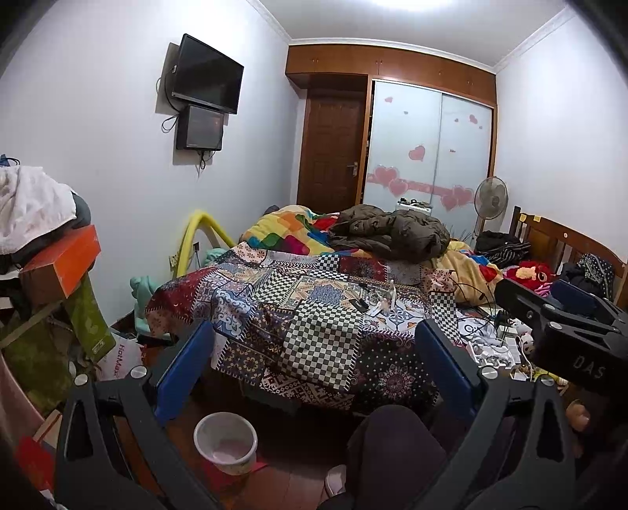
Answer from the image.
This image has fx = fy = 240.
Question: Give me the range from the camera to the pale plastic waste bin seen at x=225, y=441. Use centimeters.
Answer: 59.1

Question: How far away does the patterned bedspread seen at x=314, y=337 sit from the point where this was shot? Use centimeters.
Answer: 62.5

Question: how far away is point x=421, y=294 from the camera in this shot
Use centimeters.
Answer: 82.7

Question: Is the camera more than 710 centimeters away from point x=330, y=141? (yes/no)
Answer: no

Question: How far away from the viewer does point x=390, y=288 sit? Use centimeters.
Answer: 84.6

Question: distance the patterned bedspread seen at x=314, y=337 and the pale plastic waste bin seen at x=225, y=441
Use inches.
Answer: 20.2

